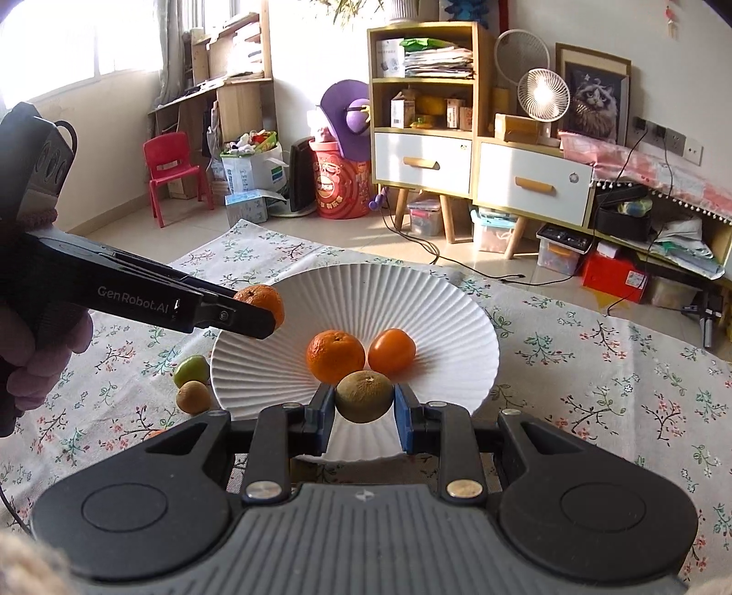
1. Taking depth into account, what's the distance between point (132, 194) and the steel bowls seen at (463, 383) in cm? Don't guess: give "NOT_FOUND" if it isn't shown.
NOT_FOUND
2. Point to a green fruit, then give the depth in cm. Don't guess: give "NOT_FOUND" if it isn't shown.
(191, 370), 24.9 cm
3. is there a mandarin here
Yes.
4. Is a wooden cabinet in the frame?
Yes.
5. What is the distance between the camera and point (598, 340) in cm?
27.2 cm.
